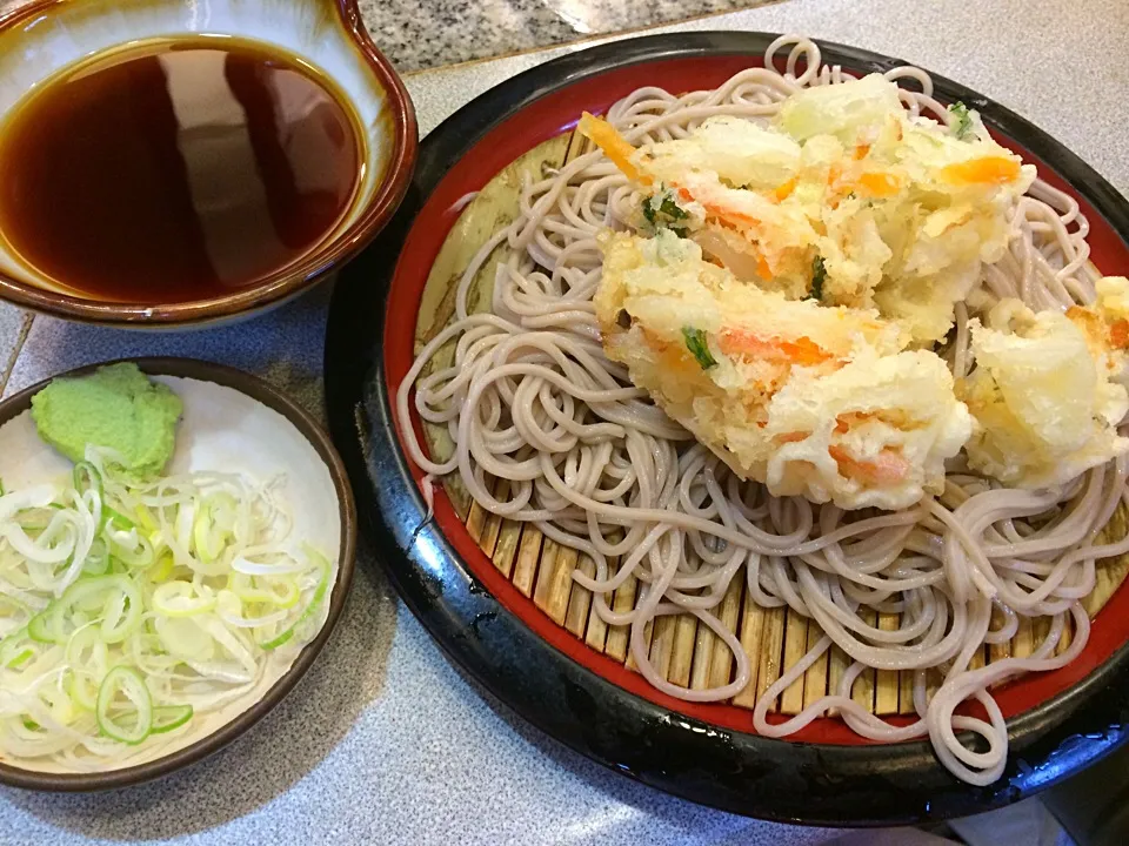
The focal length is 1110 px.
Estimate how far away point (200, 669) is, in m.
0.231
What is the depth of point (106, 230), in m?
0.267
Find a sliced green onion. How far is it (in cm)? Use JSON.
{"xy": [309, 606], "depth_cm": 23.7}
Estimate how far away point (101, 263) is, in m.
0.261
